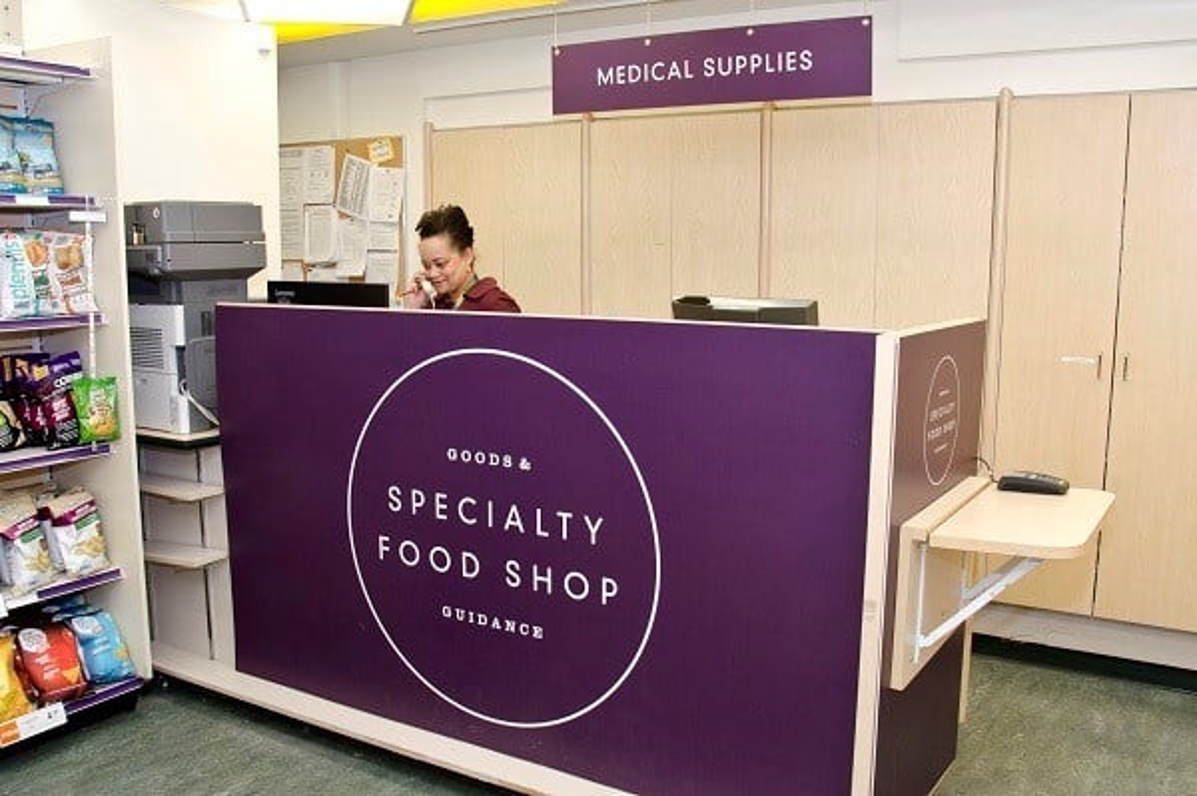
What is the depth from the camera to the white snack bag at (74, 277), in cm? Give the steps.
Edges: (68, 232), (74, 314)
True size across the view ≈ 25.8 cm
Size in pixels = √((74 - 68)² + (314 - 232)²) = 82 px
Focal length ≈ 1070 px
Distance from the camera = focal length × true size / size in pixels = 1070 × 25.8 / 82 = 336.7 cm
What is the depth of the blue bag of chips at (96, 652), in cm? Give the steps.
Edges: (88, 610), (114, 682)
True size across the view ≈ 25.0 cm
Size in pixels = √((114 - 88)² + (682 - 610)²) = 77 px
Distance from the camera = focal length × true size / size in pixels = 1070 × 25.0 / 77 = 347.4 cm
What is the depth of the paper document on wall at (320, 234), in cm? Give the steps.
Edges: (320, 204), (320, 263)
True size across the view ≈ 33.8 cm
Size in pixels = 263 - 204 = 59 px
Distance from the camera = focal length × true size / size in pixels = 1070 × 33.8 / 59 = 613.0 cm
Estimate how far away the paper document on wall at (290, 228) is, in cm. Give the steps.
Edges: (291, 206), (291, 260)
True size across the view ≈ 31.5 cm
Size in pixels = 260 - 206 = 54 px
Distance from the camera = focal length × true size / size in pixels = 1070 × 31.5 / 54 = 624.2 cm
